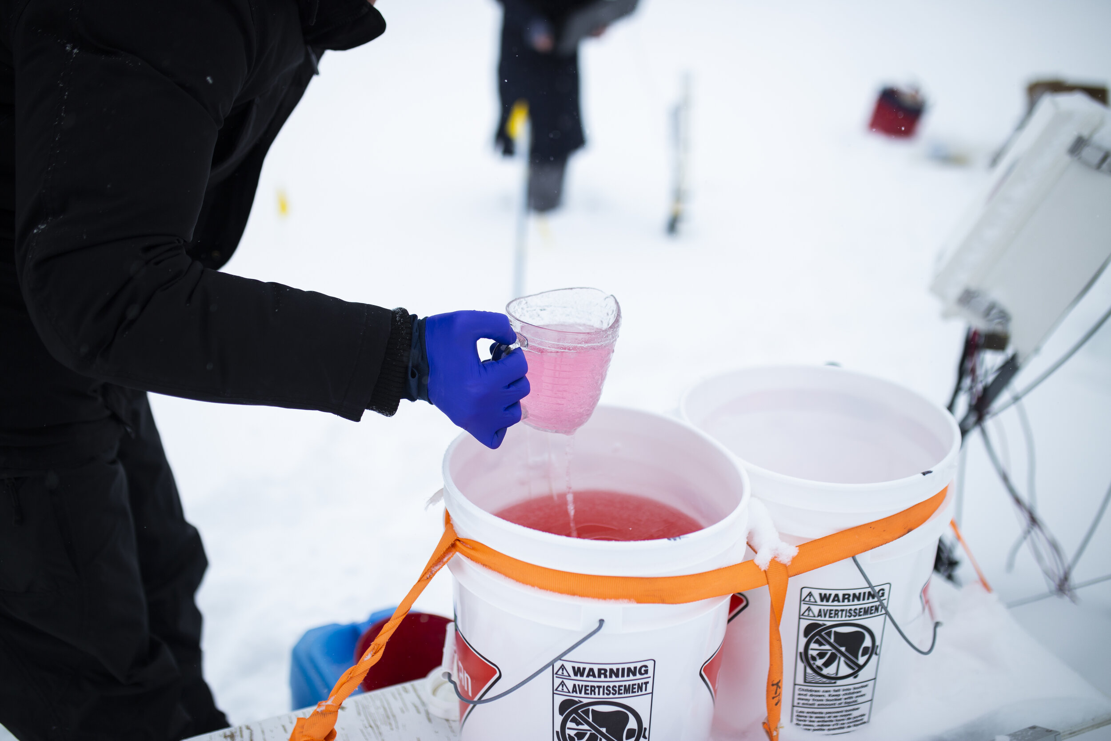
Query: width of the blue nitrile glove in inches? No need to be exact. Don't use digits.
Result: Four inches
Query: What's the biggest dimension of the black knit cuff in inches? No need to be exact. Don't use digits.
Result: Four inches
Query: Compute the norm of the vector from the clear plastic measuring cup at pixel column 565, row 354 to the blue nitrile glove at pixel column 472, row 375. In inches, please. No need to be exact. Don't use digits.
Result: Four inches
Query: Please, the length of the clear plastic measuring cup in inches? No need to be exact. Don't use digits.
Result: Six inches
